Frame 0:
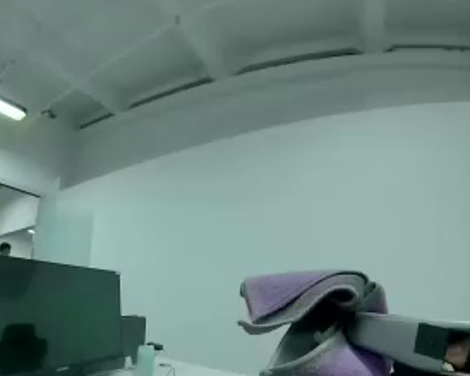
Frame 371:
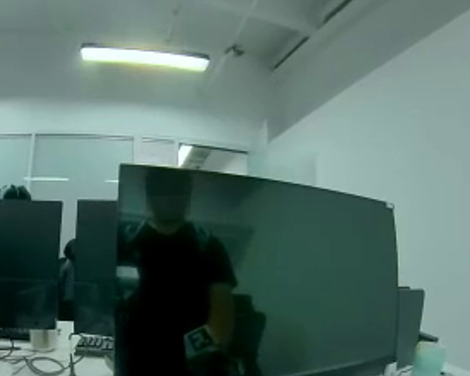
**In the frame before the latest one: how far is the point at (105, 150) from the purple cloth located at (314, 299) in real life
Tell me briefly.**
3.75 m or so.

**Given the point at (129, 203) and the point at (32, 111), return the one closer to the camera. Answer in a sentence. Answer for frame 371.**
The point at (129, 203) is nearer.

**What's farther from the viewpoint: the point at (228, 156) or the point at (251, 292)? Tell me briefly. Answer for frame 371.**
The point at (228, 156), by depth.

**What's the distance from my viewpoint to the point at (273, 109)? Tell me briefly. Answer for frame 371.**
3.83 m or so.

